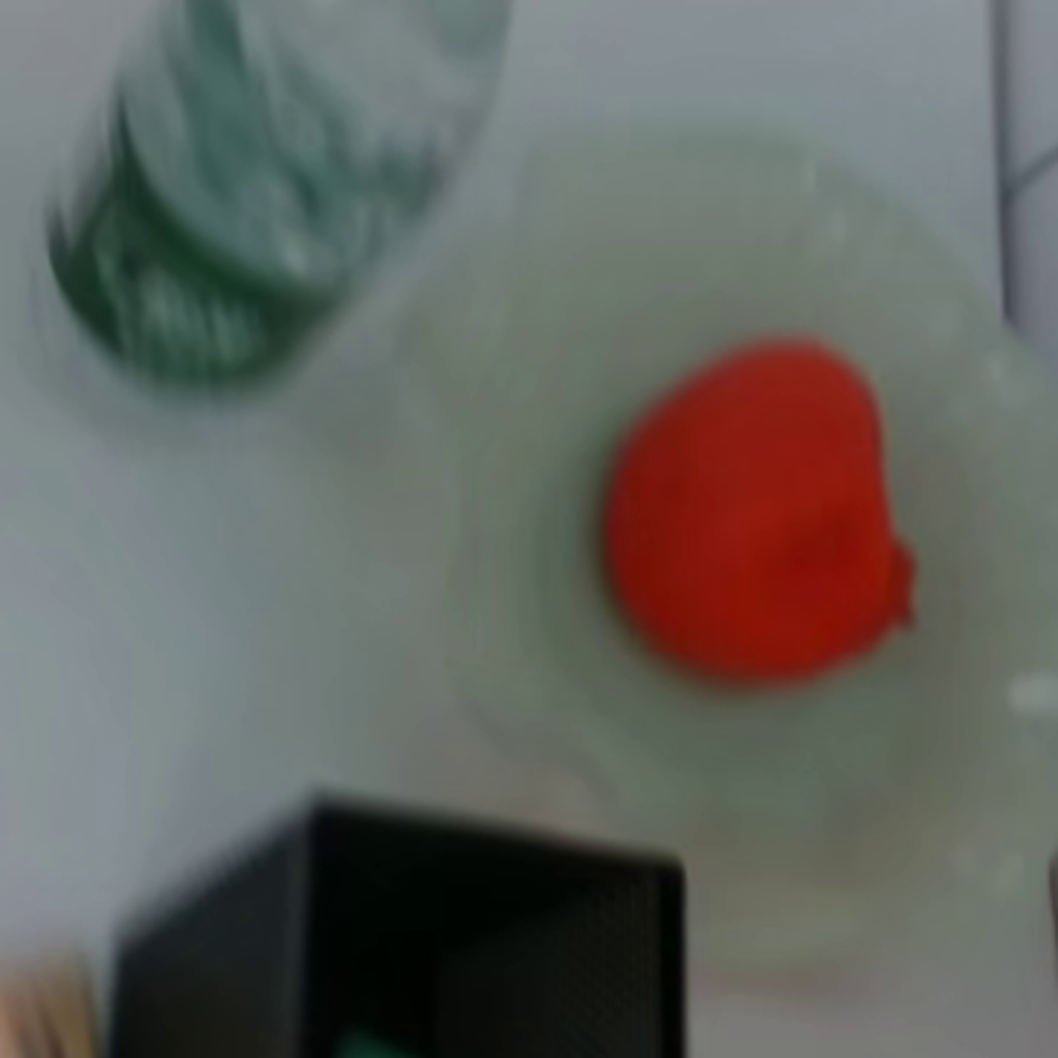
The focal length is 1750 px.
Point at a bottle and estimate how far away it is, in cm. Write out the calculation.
Position in the image: (268, 157)
Opposite edges: (129, 53), (421, 220)
Apparent span = sqrt((421 - 129)^2 + (220 - 53)^2) = 336 px
True span: about 6.1 cm
Depth = focal length * true span / apparent span = 1750 * 6.1 / 336 = 31.8 cm
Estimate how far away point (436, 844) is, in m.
0.315
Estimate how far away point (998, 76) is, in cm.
59.5
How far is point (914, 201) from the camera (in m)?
0.552
